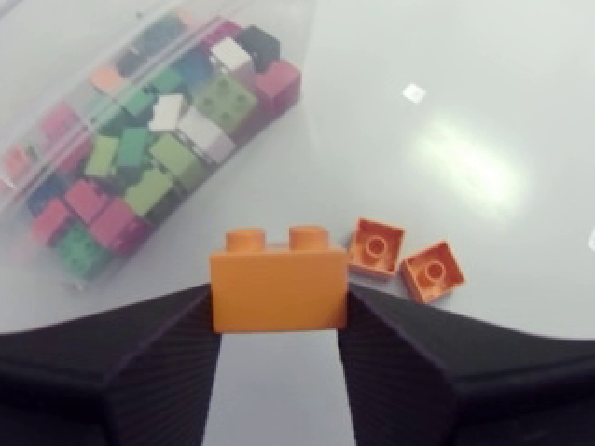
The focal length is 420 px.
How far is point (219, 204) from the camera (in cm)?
30.2
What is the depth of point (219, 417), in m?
0.241
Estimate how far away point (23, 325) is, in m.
0.272
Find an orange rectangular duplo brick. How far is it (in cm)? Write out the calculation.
Position in the image: (280, 278)
Edges: (212, 283), (348, 277)
Span in pixels = √((348 − 212)² + (283 − 277)²) = 136 px
Real span ≈ 3.2 cm
Distance from the camera = focal length × real span ÷ span in pixels = 420 × 3.2 ÷ 136 = 9.9 cm
